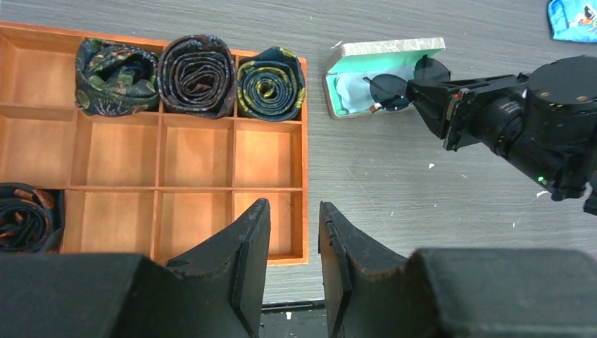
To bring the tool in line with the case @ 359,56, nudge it right.
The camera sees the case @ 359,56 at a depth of 38.6 cm.
